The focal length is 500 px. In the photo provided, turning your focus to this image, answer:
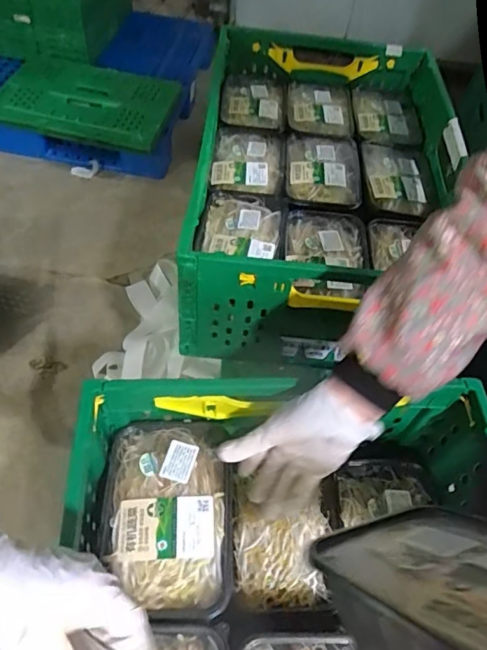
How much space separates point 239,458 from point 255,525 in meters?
0.127

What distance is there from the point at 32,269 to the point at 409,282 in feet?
4.554

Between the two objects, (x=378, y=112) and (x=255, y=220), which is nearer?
(x=255, y=220)

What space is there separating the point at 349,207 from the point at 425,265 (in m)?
0.377

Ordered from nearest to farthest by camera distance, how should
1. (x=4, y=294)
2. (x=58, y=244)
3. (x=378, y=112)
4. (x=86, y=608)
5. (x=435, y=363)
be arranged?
(x=86, y=608) → (x=435, y=363) → (x=378, y=112) → (x=4, y=294) → (x=58, y=244)

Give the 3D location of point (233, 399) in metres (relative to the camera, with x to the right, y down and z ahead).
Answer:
(-0.011, 0.075, 0.507)

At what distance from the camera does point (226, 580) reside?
451mm

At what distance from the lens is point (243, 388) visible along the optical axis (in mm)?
482

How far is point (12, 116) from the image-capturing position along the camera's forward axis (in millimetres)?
1660

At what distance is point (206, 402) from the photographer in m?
0.507

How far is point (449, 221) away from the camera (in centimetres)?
40.8

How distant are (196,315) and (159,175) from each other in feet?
4.463

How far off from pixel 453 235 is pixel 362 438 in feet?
0.619

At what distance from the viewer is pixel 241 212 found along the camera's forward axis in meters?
0.732

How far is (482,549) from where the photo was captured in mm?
283

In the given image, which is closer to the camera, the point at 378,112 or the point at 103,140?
the point at 378,112

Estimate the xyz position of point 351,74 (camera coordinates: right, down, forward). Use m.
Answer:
(0.206, -0.476, 0.944)

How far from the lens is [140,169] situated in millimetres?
1810

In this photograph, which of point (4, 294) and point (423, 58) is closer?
point (423, 58)

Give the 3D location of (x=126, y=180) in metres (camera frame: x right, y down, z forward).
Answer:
(-0.421, -0.519, 1.793)

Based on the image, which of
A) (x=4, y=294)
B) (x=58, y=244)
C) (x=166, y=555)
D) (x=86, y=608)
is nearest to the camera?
(x=86, y=608)

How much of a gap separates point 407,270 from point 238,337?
0.313 metres

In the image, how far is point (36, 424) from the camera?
128.5cm
